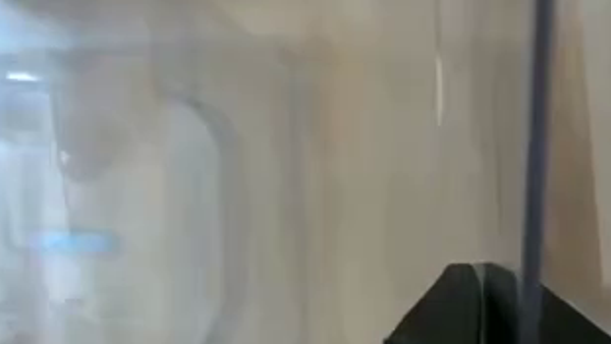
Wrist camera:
Depth reading at the spot at pixel (x=30, y=152)? Tell me briefly. -> The spot at pixel (x=30, y=152) sits about 34.8 cm away.
Say the depth of the spot at pixel (x=301, y=229). Tell me briefly. -> It's 29.2 cm away.
how far apart the spot at pixel (x=179, y=191) and the spot at pixel (x=217, y=111)
Tell me briefly. -> 4.2 cm or so.
Of the spot at pixel (x=608, y=138) and the spot at pixel (x=179, y=191), which sits deeper in the scene? Tell me briefly. -> I think the spot at pixel (x=179, y=191).
Checking: how far is the spot at pixel (x=213, y=177) from my camera right now? Tell me briefly. -> Approximately 30.9 cm.
Camera distance of the spot at pixel (x=354, y=264)? Tell me briefly. -> That's 28.1 cm.
